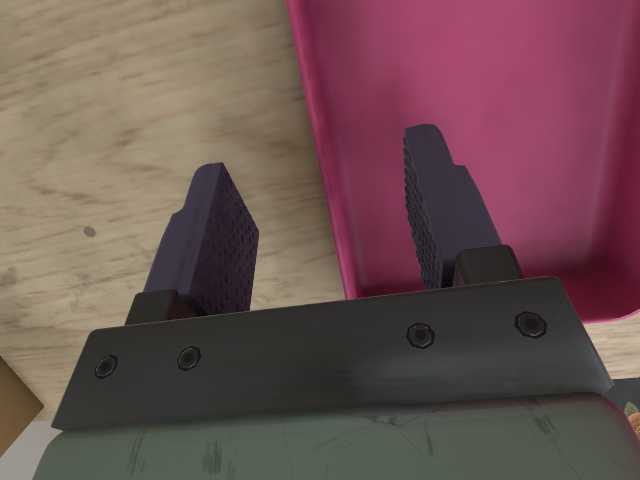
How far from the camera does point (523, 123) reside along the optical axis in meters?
0.156

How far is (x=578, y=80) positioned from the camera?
147mm

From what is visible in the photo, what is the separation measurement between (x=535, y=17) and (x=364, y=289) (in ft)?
0.464

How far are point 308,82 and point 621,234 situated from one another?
15.6 cm

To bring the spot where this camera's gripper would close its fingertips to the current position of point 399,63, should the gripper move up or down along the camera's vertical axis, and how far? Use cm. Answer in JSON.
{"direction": "up", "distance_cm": 5.4}

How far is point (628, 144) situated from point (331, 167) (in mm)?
125

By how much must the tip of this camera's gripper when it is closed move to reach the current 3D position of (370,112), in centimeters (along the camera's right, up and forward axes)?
(2.2, 3.7, 2.8)

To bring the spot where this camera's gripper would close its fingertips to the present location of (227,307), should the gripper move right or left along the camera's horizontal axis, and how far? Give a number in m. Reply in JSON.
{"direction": "left", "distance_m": 0.028}

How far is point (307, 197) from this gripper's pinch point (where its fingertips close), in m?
0.052

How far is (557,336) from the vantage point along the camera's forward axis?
0.186 ft

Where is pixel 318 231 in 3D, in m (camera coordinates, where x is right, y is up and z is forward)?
(-0.001, 0.005, 0.190)

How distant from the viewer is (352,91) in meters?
0.155

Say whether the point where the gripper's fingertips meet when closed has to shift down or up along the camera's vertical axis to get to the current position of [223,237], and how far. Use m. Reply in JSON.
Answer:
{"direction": "down", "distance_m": 0.019}

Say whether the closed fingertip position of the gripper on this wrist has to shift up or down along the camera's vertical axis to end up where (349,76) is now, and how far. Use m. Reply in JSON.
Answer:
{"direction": "up", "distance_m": 0.050}

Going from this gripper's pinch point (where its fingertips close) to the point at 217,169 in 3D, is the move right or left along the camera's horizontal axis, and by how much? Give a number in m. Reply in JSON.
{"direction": "left", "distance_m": 0.034}

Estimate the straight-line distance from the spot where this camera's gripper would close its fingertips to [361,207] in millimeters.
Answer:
53

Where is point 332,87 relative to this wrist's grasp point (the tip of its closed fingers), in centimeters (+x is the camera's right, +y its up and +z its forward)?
(0.5, 4.7, 2.4)

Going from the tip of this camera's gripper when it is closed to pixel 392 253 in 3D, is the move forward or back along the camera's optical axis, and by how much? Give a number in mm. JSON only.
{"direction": "forward", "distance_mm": 60}

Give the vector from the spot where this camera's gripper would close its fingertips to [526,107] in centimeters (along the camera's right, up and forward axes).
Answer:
(8.8, 3.7, 2.3)

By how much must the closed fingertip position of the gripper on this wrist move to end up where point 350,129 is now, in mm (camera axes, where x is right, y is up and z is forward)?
(13, 31, 32)
